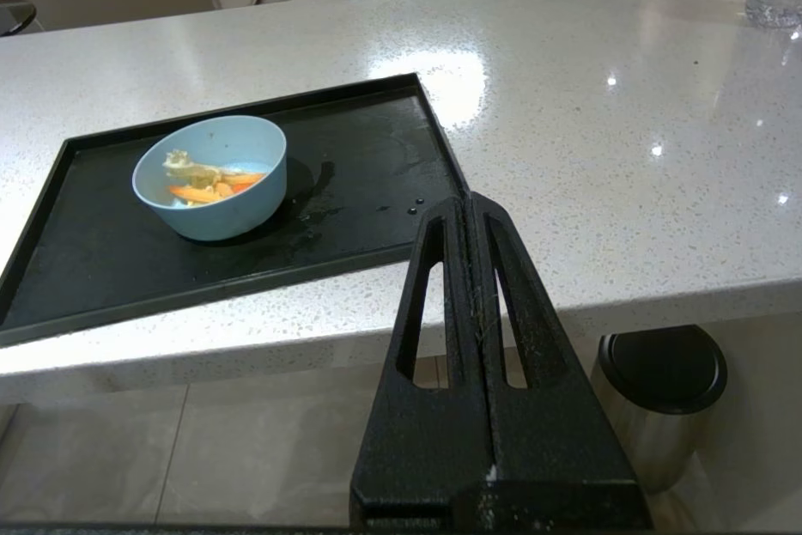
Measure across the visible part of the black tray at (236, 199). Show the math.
Actual size ≈ 35.2 cm
Opposite edges: (15, 247), (451, 153)
Size in pixels = √((451 - 15)² + (247 - 153)²) = 446 px
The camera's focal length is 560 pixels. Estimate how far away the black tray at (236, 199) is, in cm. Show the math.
Distance from the camera = focal length × actual size / size in pixels = 560 × 35.2 / 446 = 44.2 cm
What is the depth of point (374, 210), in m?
0.438
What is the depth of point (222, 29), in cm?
69.9
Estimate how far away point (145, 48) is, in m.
0.675
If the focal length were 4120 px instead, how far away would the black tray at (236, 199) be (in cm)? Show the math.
Distance from the camera = focal length × actual size / size in pixels = 4120 × 35.2 / 446 = 325.2 cm
